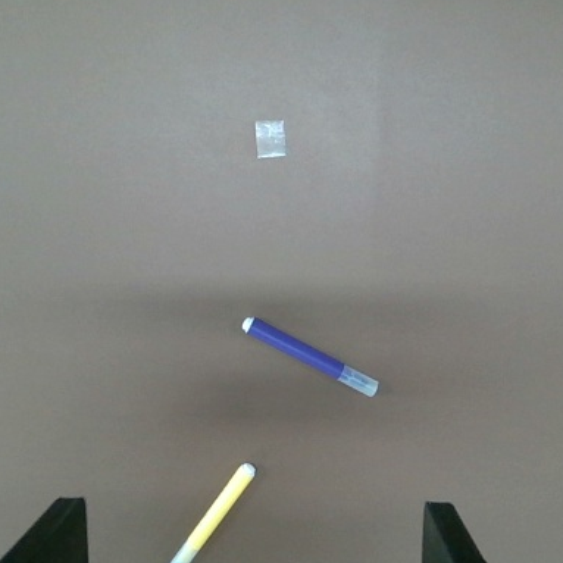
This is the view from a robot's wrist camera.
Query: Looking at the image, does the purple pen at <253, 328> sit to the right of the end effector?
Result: No
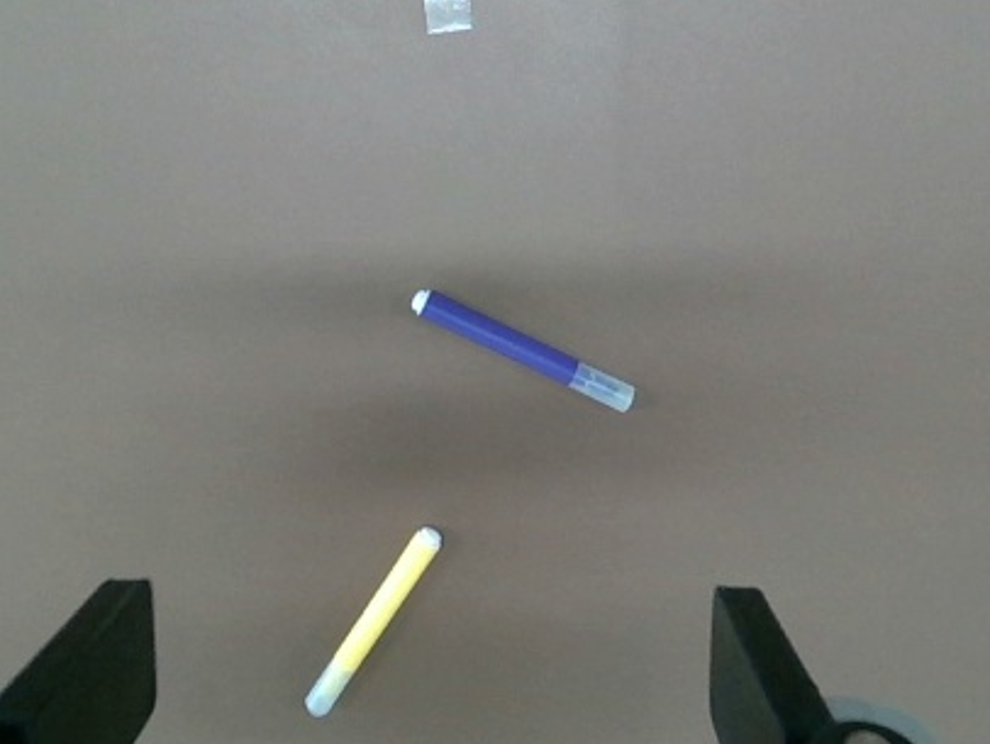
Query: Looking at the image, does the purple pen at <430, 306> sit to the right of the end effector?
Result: No
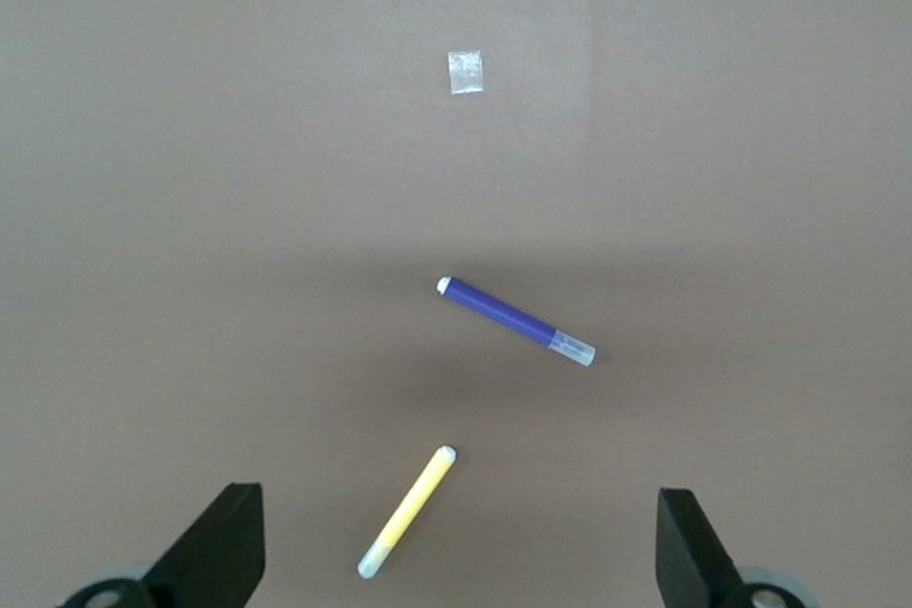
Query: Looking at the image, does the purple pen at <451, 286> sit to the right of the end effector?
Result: No
